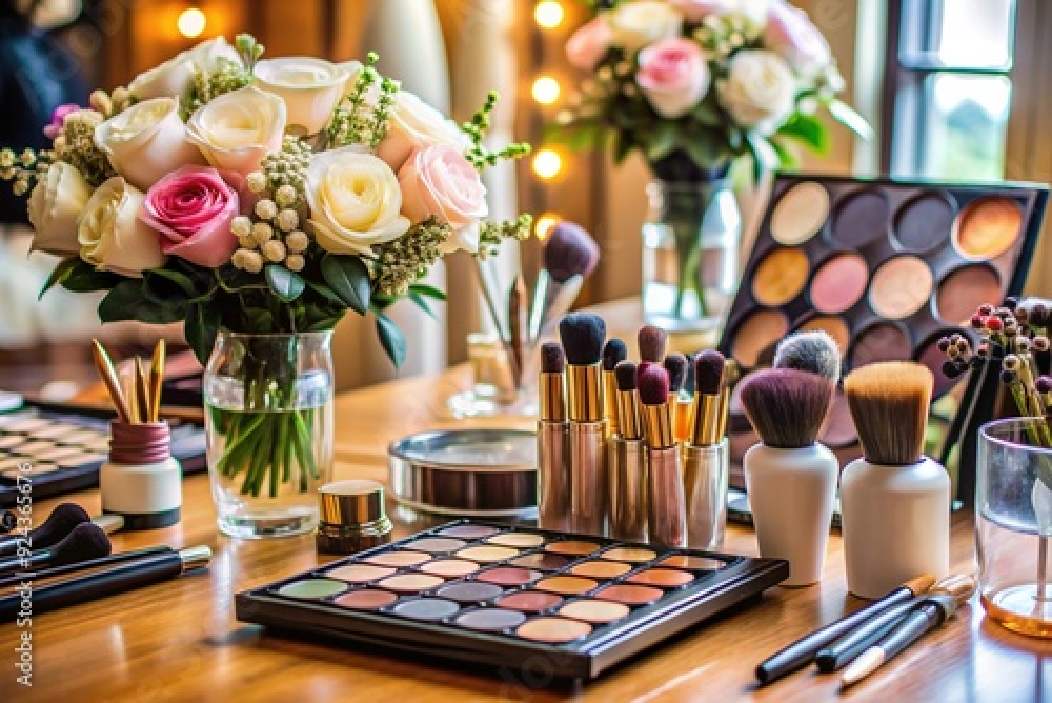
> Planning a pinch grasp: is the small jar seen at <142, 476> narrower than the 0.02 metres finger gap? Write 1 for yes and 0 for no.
0
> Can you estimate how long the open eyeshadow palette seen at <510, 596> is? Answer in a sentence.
The true length of the open eyeshadow palette seen at <510, 596>, not its pixel size, is 0.25 metres.
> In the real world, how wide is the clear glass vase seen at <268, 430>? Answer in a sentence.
The span of the clear glass vase seen at <268, 430> from edge to edge is 0.07 metres.
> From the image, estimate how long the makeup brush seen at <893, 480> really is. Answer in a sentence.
The physical length of the makeup brush seen at <893, 480> comes to roughly 0.10 metres.
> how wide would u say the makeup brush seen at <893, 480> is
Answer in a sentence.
To grasp the makeup brush seen at <893, 480>, the gripper must open about 0.05 metres.
